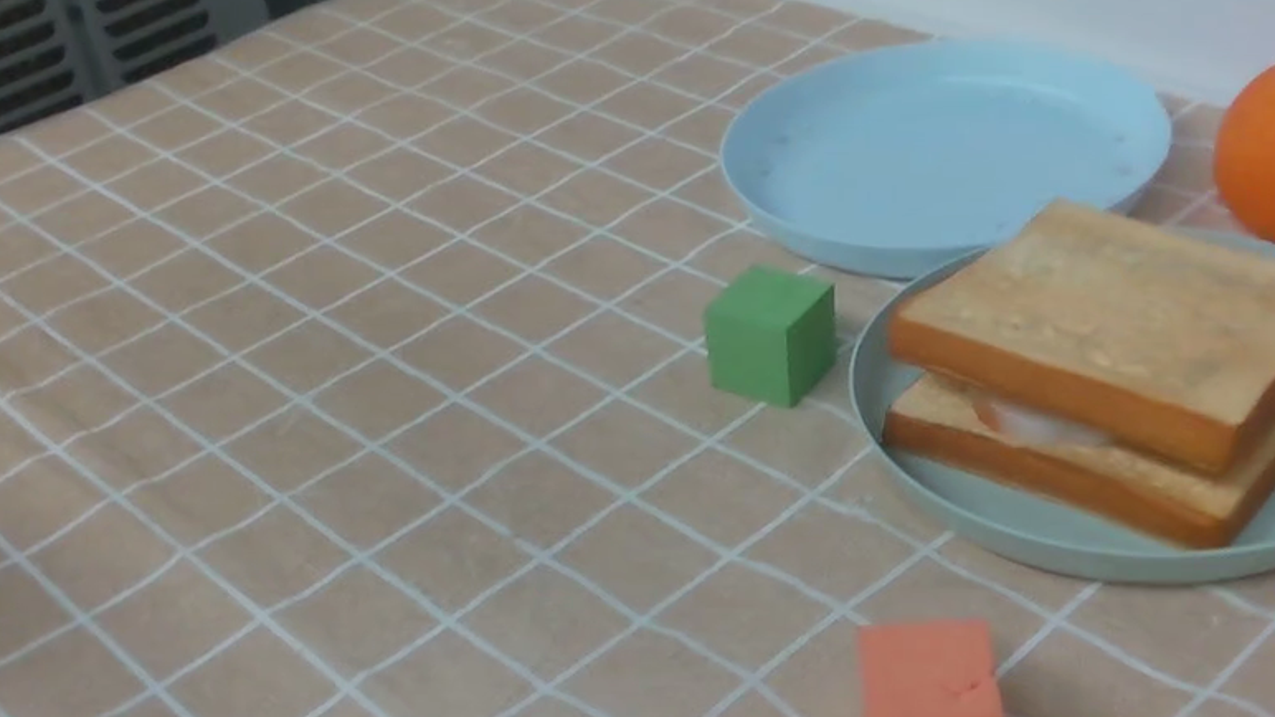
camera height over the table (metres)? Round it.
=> about 0.32 m
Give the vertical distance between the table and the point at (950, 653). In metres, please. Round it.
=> about 0.03 m
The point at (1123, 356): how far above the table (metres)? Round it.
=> about 0.05 m
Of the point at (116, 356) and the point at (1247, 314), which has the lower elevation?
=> the point at (116, 356)
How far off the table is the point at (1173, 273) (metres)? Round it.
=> about 0.04 m
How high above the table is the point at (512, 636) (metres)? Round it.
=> about 0.00 m
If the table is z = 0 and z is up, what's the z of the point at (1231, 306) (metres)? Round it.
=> about 0.04 m
